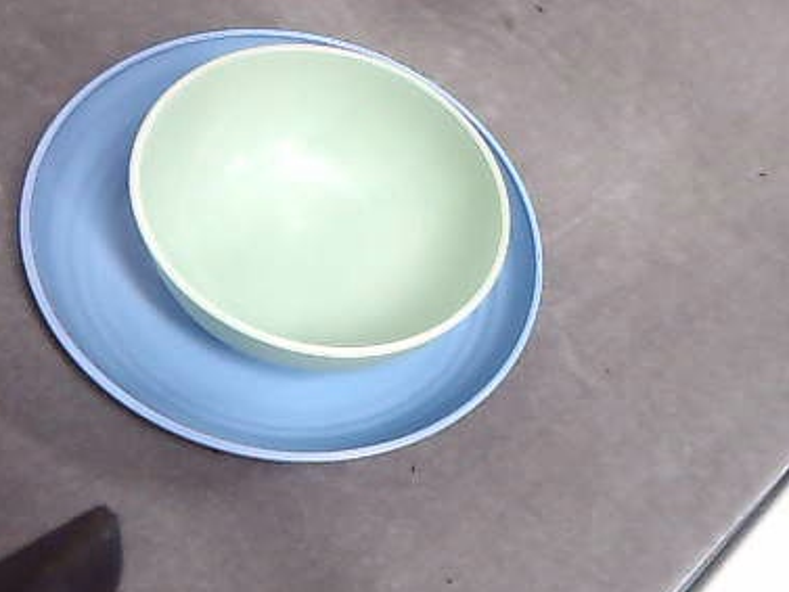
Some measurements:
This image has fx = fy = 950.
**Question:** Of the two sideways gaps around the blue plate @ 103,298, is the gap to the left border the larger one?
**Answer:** No.

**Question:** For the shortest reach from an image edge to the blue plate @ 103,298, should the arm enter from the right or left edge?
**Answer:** Left.

